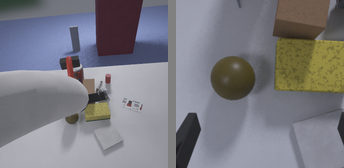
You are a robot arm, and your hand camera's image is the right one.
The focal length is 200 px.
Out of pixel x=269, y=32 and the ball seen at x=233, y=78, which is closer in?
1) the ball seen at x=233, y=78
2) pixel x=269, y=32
1
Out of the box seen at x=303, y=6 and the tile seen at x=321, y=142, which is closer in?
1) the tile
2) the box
2
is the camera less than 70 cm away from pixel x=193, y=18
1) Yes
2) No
1
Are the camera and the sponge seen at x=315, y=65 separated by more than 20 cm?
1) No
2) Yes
2
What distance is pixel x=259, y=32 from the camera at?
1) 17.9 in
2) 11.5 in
2
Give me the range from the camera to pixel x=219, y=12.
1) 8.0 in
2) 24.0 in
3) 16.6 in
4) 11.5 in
4
